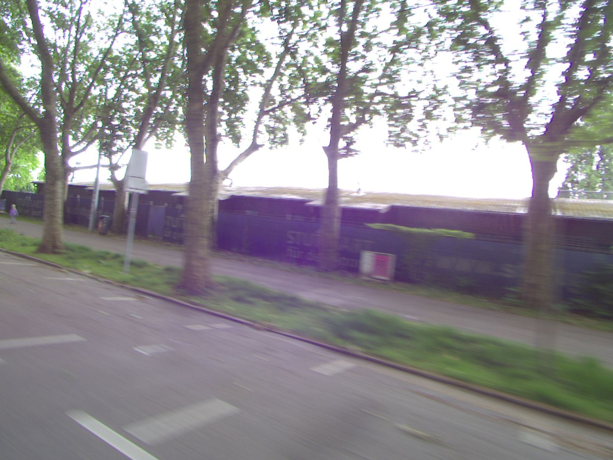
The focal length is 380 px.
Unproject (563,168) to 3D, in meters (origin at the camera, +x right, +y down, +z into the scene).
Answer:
(3.92, -0.90, 5.86)

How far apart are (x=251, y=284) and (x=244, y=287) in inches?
11.5

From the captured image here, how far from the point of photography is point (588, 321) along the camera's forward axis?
10782 mm

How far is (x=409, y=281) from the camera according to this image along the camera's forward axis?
14778 millimetres

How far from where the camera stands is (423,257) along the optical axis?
1453 cm

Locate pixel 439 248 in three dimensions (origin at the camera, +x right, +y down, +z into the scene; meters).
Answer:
(5.02, 0.66, 14.29)

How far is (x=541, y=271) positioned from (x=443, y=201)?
9.75 m

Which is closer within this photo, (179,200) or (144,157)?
(144,157)

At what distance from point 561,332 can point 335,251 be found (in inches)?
318

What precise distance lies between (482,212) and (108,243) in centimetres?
1763

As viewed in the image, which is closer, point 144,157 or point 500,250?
point 144,157

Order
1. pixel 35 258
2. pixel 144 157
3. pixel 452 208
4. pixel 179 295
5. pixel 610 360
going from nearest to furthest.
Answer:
pixel 610 360
pixel 179 295
pixel 144 157
pixel 35 258
pixel 452 208

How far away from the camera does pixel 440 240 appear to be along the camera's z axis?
1426 centimetres

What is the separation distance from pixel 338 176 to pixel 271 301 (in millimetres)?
7472

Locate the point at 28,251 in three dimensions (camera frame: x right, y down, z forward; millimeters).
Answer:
(-9685, 725, 13070)

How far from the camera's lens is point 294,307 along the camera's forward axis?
29.0ft

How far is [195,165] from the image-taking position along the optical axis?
8.94m

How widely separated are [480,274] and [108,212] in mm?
22816

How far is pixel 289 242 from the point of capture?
17772 millimetres

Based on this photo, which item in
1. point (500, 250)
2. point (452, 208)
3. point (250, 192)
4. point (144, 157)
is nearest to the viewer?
point (144, 157)

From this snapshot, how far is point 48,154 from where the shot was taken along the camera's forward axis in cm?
1288

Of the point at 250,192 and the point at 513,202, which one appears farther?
the point at 250,192

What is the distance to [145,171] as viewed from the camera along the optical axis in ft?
36.8
